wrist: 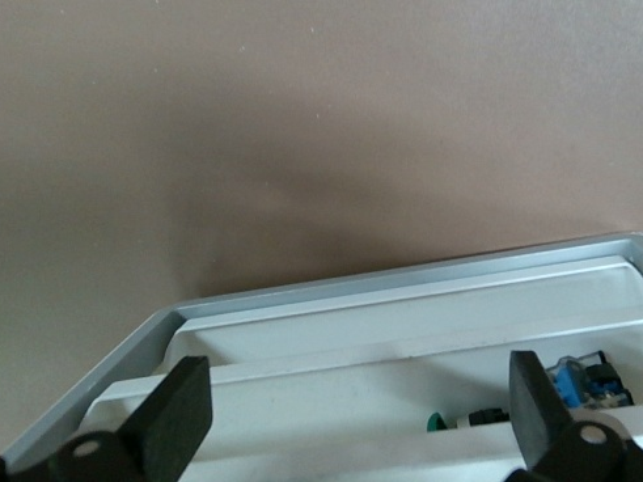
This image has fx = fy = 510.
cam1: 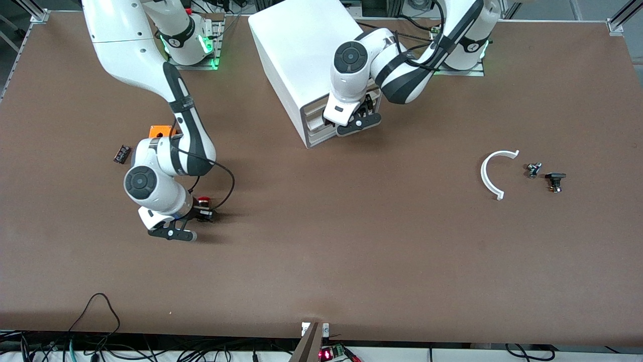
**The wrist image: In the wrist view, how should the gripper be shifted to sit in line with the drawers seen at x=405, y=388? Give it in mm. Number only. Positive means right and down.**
[14, 28]

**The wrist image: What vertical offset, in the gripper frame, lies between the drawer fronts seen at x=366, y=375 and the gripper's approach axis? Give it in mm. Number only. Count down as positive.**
22

